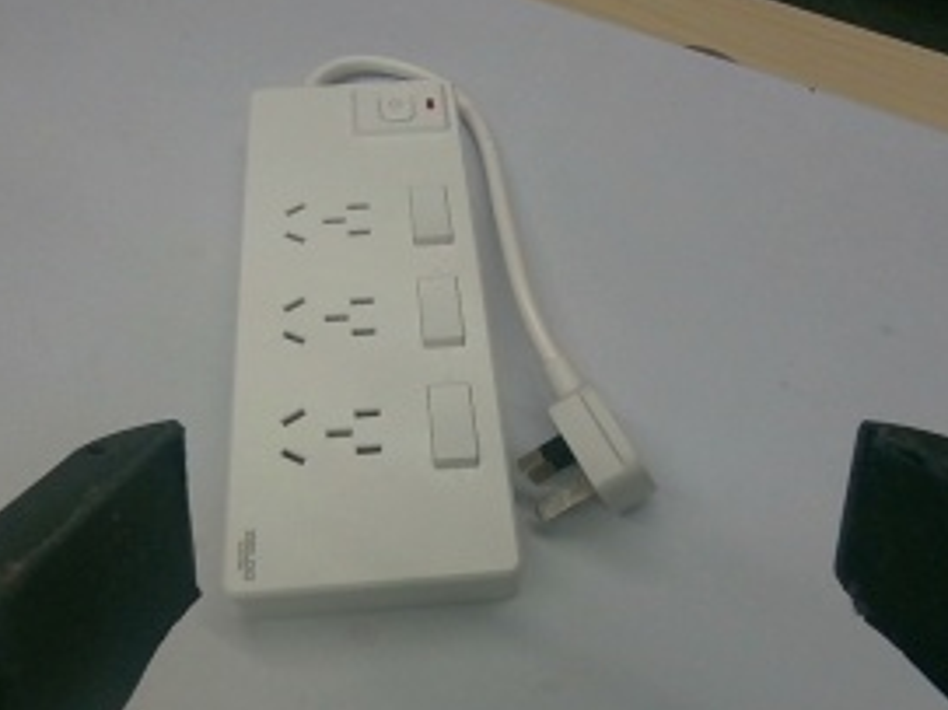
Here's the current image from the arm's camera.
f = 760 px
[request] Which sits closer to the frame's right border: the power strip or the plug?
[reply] the plug
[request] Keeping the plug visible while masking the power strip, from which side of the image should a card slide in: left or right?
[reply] left
